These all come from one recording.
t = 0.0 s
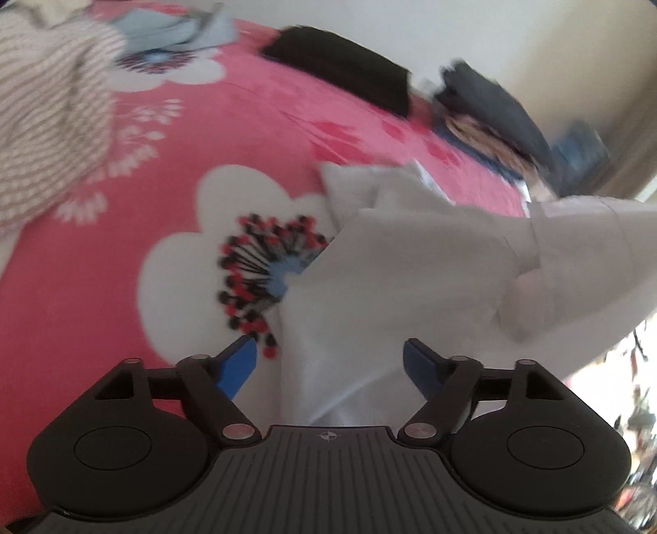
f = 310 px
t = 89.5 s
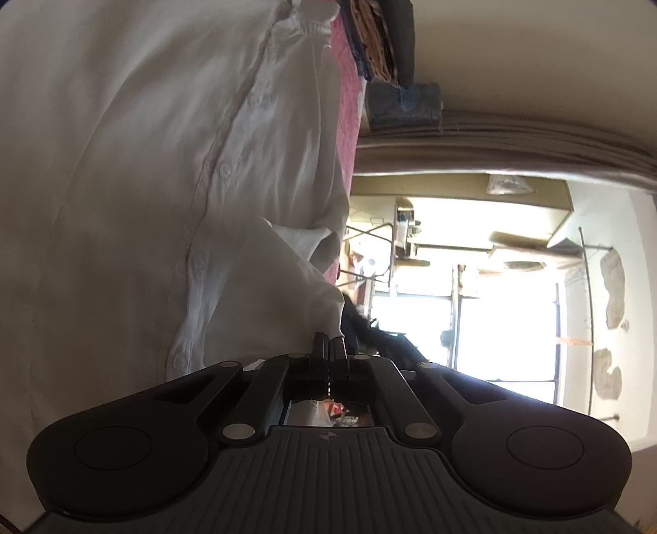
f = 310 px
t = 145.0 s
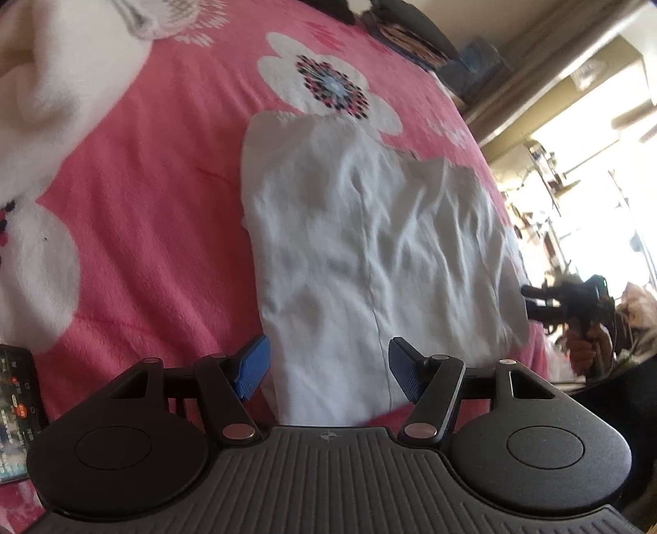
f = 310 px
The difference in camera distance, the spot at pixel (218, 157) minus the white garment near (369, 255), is -4 centimetres.
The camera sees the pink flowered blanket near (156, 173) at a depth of 18 centimetres.
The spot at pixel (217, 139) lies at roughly 22 centimetres from the camera.
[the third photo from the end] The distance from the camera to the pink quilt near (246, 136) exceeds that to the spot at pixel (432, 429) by 25 centimetres.
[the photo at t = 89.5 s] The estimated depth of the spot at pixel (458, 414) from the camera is 6 centimetres.
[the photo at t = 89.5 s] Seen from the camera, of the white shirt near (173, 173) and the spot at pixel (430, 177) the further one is the spot at pixel (430, 177).
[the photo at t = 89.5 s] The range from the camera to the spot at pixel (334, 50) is 39 centimetres.
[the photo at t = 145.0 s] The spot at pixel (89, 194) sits 15 centimetres from the camera.
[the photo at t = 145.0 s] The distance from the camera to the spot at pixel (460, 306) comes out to 31 centimetres.
